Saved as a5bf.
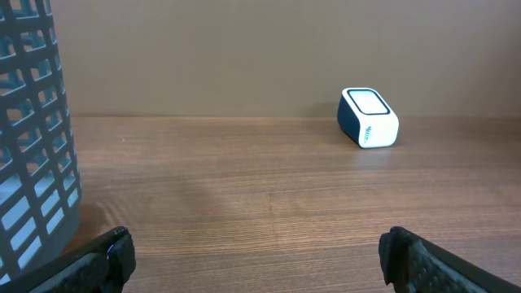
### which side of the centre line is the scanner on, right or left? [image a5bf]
right

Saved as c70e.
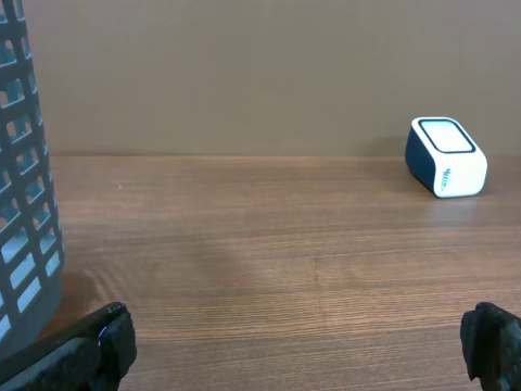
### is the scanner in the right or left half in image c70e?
right

